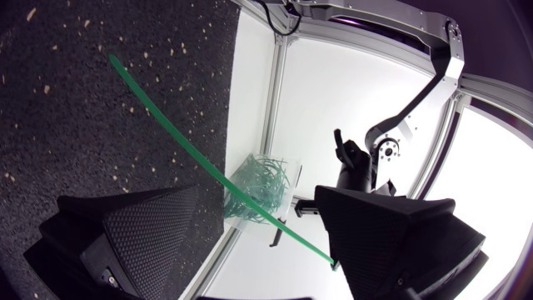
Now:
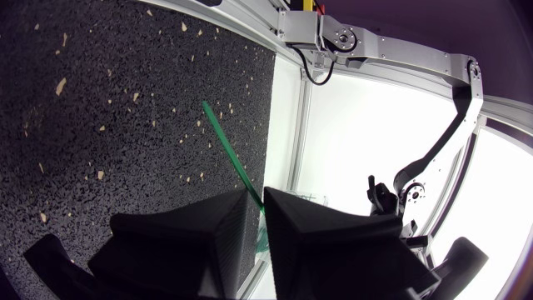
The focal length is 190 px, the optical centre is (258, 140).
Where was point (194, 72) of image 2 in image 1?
[144, 8]
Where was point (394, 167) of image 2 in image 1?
hidden
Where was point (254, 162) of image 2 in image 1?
[213, 112]
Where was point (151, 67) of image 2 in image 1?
[103, 1]
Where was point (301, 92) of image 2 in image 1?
[275, 55]
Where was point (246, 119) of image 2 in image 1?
[203, 63]
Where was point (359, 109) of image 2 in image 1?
[335, 75]
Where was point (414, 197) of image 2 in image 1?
[387, 154]
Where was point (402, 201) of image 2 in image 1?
[375, 159]
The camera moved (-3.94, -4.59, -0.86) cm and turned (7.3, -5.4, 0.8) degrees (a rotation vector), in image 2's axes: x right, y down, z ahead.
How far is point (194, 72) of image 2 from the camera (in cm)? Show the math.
Match in image 1: (144, 8)
Lens distortion: too large to triangulate
Estimated depth ≈ 15.5 cm
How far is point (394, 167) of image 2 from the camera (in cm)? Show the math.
Match in image 1: hidden, so can't triangulate
Estimated depth ≈ 62.5 cm
